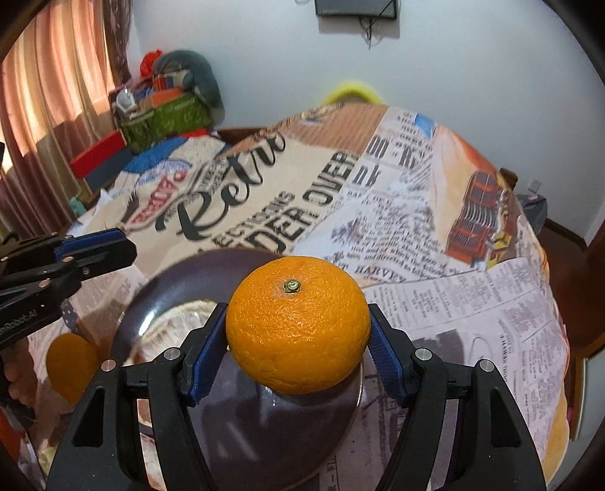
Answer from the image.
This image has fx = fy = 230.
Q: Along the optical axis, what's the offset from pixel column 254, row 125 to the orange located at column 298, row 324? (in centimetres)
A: -131.6 cm
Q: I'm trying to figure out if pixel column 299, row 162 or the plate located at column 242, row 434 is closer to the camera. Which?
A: the plate located at column 242, row 434
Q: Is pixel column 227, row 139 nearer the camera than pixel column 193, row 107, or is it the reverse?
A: pixel column 227, row 139
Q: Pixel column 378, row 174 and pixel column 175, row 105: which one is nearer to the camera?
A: pixel column 378, row 174
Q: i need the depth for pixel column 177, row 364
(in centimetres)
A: 6.7 cm
